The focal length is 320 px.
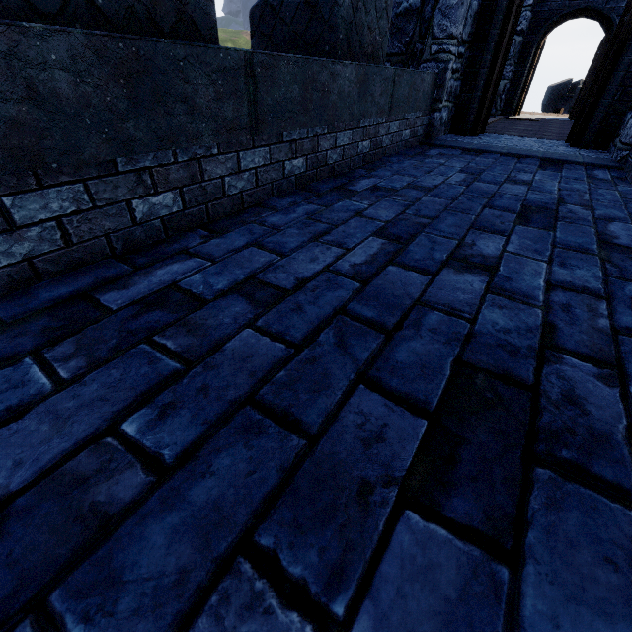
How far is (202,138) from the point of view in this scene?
6.99ft

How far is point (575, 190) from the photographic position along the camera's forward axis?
3.61m

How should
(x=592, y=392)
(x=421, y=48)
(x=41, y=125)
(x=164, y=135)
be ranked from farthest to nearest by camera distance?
(x=421, y=48) → (x=164, y=135) → (x=41, y=125) → (x=592, y=392)

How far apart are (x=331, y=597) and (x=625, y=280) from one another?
2318 mm

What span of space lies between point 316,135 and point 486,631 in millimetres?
3532

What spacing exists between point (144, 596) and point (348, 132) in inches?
161

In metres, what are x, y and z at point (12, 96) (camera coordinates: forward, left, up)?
(1.33, 1.28, 0.92)

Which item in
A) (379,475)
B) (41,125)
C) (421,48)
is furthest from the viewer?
(421,48)

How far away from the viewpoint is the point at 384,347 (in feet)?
4.42

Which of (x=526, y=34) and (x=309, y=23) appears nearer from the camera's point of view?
(x=309, y=23)

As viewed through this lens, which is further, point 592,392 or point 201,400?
point 592,392

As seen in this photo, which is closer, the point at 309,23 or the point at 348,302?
the point at 348,302

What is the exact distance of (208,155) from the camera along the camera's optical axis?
222cm

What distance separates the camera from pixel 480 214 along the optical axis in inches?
109

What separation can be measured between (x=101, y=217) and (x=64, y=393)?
1.12m

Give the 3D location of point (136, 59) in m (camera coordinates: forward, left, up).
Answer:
(1.66, 0.94, 1.34)

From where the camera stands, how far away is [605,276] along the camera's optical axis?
6.42 ft

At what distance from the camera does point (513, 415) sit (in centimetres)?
111

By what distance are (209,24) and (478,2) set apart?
19.4ft

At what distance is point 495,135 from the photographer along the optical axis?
6895mm

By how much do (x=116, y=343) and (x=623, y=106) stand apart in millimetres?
8038

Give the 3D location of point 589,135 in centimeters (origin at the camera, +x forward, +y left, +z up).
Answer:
(559, -483, 319)

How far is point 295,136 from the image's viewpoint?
9.56 feet
